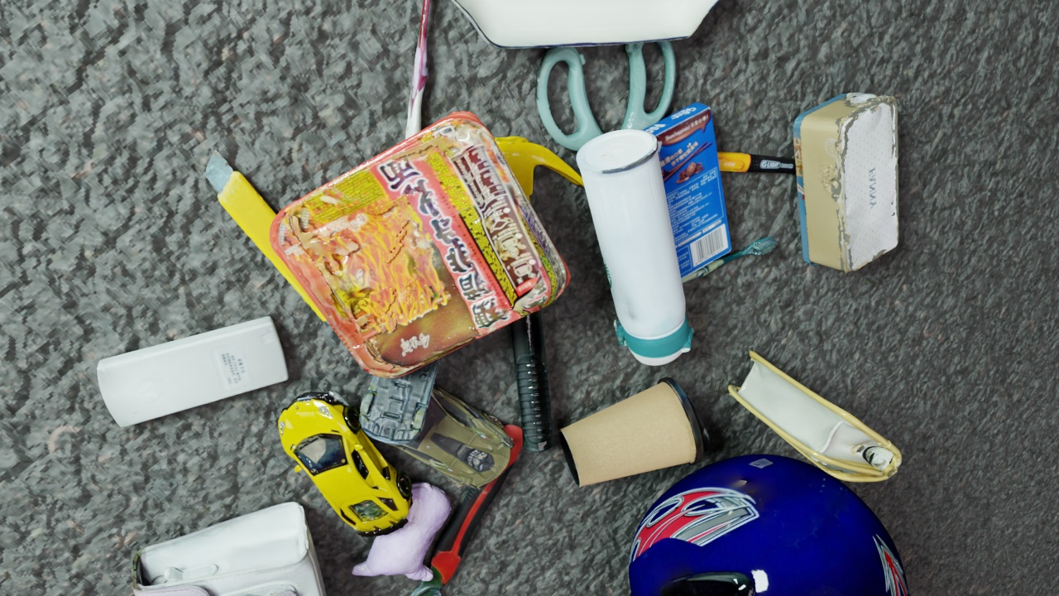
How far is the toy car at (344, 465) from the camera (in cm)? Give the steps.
Edges: (294, 400), (395, 530)
Actual size ≈ 14.4 cm
Apparent size = √((395 − 294)² + (530 − 400)²) = 165 px
Focal length ≈ 760 px
Depth = focal length × actual size / apparent size = 760 × 14.4 / 165 = 66.3 cm
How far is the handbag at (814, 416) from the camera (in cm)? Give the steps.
Edges: (745, 378), (893, 476)
Actual size ≈ 19.1 cm
Apparent size = √((893 − 745)² + (476 − 378)²) = 178 px
Depth = focal length × actual size / apparent size = 760 × 19.1 / 178 = 81.6 cm
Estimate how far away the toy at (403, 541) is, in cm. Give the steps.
Edges: (435, 486), (370, 576)
Actual size ≈ 10.7 cm
Apparent size = √((435 − 370)² + (576 − 486)²) = 111 px
Depth = focal length × actual size / apparent size = 760 × 10.7 / 111 = 73.3 cm
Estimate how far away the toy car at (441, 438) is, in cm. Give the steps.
Edges: (385, 443), (514, 443)
Actual size ≈ 11.8 cm
Apparent size = 514 − 385 = 129 px
Depth = focal length × actual size / apparent size = 760 × 11.8 / 129 = 69.5 cm
